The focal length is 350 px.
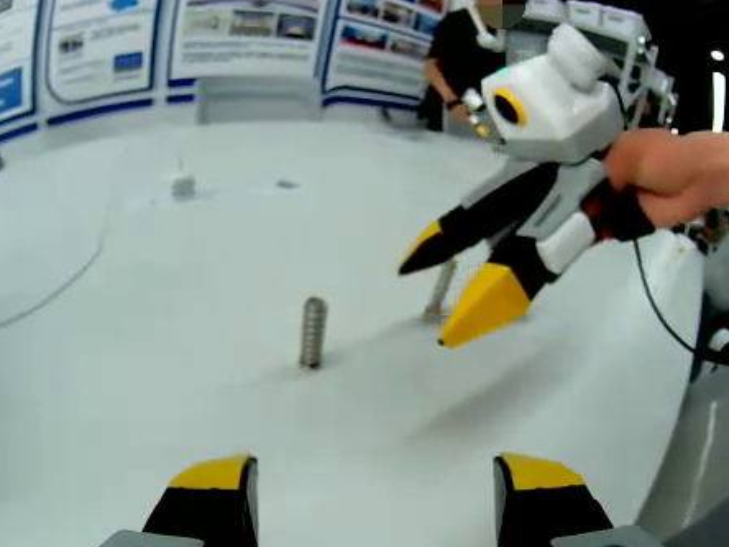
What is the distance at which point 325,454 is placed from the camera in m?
0.19

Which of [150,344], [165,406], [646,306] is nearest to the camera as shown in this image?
[165,406]

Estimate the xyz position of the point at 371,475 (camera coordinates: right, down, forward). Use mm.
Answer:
(4, 117, 178)

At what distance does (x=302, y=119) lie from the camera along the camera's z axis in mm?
1088

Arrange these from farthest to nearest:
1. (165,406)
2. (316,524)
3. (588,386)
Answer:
(588,386)
(165,406)
(316,524)

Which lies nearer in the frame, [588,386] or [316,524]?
[316,524]

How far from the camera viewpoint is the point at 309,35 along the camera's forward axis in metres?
1.85

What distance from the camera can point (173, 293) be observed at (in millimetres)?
280

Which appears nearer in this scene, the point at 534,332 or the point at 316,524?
the point at 316,524

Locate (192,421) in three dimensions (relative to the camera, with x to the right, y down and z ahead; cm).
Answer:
(-10.8, 9.1, 18.5)

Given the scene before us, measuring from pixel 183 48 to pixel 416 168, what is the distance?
5.683 feet

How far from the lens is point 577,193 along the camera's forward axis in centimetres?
15.3

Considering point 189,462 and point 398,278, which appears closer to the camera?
point 189,462

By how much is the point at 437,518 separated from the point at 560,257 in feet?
0.51

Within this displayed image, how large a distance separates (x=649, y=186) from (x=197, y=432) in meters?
0.32

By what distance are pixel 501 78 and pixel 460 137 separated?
138.9 cm

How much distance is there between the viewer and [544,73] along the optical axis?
0.499ft

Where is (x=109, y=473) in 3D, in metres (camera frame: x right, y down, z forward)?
(-0.151, 0.113, 0.137)

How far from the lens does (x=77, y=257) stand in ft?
0.96

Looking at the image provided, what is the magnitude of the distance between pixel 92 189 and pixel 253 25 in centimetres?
181.1

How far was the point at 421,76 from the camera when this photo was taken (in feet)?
8.08

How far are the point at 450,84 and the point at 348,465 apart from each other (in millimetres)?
1553

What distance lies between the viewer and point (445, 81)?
133.1cm
